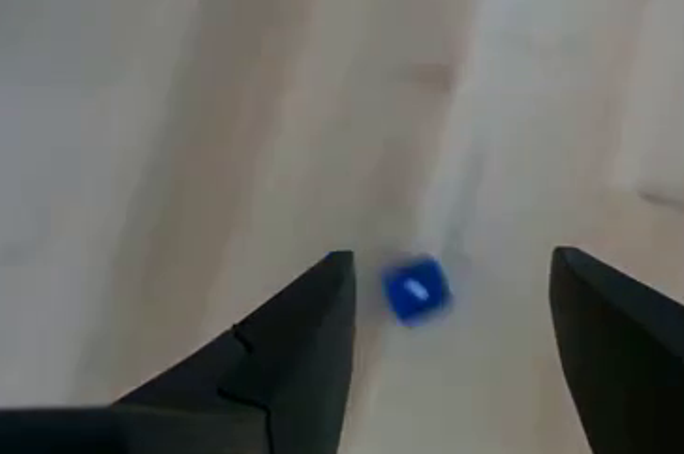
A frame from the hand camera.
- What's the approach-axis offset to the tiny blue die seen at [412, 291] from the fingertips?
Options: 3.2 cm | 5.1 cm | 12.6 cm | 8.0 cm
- 3.2 cm
